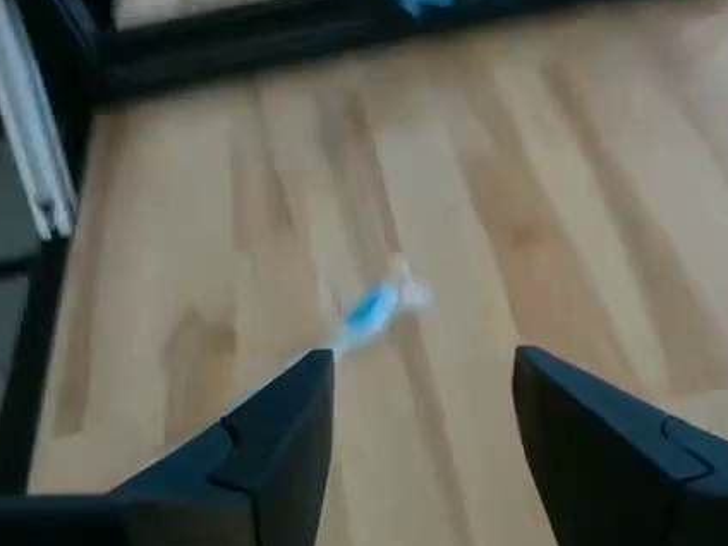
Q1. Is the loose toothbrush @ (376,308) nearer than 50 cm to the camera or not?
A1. Yes

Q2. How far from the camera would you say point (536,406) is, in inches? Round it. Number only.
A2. 4

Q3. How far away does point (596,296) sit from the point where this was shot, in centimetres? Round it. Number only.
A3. 26

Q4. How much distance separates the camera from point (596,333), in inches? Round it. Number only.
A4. 10

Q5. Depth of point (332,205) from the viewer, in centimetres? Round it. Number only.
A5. 32

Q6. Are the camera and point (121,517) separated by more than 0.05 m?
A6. No

